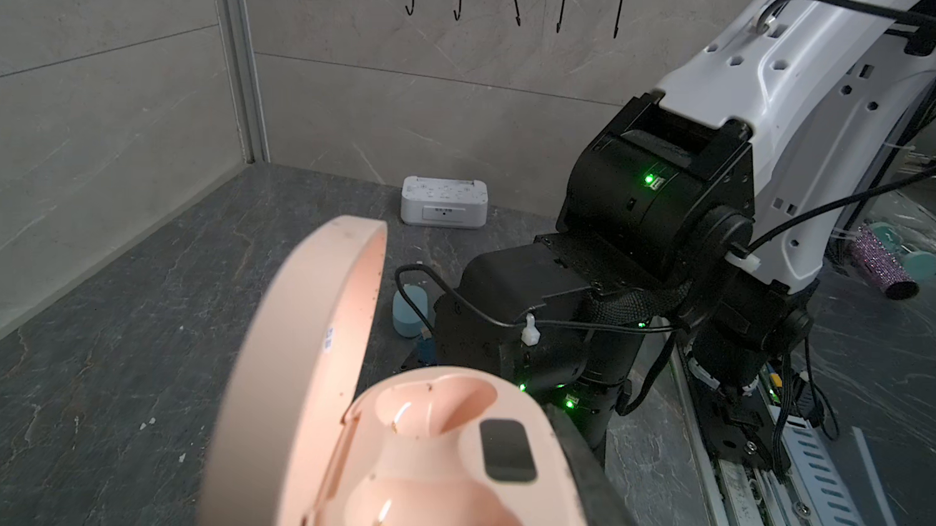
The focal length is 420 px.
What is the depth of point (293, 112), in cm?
82.2
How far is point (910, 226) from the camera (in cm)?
77.7
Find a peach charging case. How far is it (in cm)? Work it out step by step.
Position in the image: (366, 479)
Edges: (221, 407), (538, 407)
Size in pixels = 538 − 221 = 317 px
True size ≈ 5.5 cm
Depth = focal length × true size / size in pixels = 420 × 5.5 / 317 = 7.3 cm
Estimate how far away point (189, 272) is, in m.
0.55
